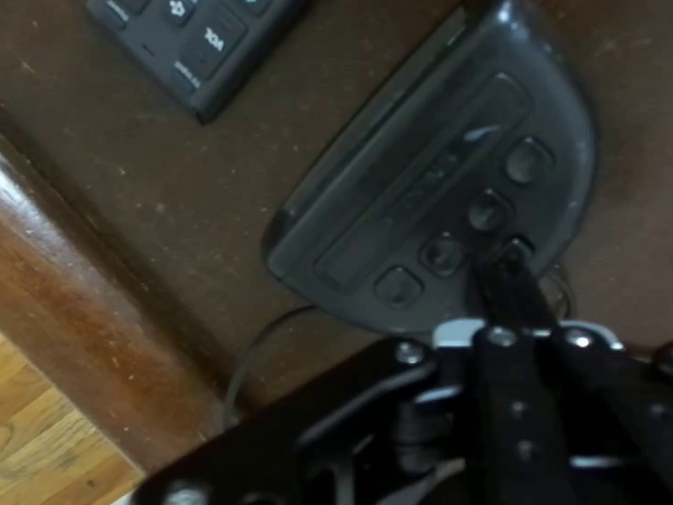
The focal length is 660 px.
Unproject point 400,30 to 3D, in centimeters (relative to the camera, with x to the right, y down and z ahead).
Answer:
(1.8, -6.4, 18.7)

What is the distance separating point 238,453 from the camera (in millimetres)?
95

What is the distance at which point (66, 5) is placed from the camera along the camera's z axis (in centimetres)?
20.2

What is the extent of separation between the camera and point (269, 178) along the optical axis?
0.694ft

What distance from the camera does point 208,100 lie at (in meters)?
0.190

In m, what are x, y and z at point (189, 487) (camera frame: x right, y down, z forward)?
(-0.019, 0.031, 0.089)

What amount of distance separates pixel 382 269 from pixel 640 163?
8.3cm

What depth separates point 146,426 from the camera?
224 millimetres

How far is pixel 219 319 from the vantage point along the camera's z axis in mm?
235

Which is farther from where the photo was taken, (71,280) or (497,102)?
(71,280)

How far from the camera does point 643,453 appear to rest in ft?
0.286

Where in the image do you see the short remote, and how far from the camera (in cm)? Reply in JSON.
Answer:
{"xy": [219, 4], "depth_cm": 17.5}

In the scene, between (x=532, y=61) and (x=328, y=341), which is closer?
(x=532, y=61)

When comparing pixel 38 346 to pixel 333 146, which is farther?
pixel 38 346

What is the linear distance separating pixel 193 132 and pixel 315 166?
0.045 metres

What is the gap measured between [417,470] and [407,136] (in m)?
0.080

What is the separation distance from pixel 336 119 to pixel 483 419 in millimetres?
126

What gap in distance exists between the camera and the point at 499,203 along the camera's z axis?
6.61 inches
